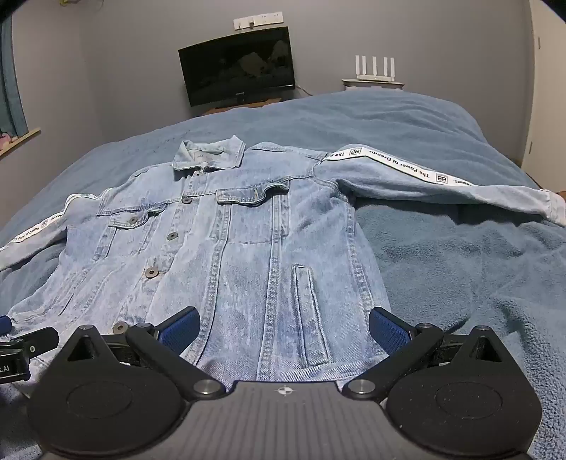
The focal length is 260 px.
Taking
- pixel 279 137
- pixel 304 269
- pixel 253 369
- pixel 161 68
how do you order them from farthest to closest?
pixel 161 68, pixel 279 137, pixel 304 269, pixel 253 369

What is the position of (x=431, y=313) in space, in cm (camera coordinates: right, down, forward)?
(15.6, 7.2, 24.3)

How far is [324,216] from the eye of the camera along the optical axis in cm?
38.0

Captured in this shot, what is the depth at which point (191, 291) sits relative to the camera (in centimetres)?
26.7

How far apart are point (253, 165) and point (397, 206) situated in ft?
1.01

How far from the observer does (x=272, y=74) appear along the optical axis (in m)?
1.49

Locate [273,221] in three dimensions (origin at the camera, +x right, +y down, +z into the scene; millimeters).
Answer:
(-18, -38, 403)

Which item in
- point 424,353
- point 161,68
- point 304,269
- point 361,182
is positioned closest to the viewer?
point 424,353

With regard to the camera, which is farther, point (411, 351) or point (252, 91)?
point (252, 91)

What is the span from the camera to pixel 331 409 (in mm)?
48

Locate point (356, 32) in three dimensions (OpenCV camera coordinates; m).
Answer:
(0.493, -1.485, 1.321)

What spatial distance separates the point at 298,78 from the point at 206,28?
31.61 inches

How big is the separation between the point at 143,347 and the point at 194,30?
84.54 inches

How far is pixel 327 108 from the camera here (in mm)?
812

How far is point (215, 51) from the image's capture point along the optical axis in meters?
1.35

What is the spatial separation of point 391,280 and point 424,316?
6.3 centimetres

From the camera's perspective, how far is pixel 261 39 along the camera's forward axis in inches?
51.91

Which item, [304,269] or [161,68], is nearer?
[304,269]

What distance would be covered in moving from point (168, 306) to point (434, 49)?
86.16 inches

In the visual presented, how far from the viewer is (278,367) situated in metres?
0.21

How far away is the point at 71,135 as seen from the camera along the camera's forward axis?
1.47 m

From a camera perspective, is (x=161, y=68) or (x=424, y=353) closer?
(x=424, y=353)

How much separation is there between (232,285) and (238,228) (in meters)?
0.14
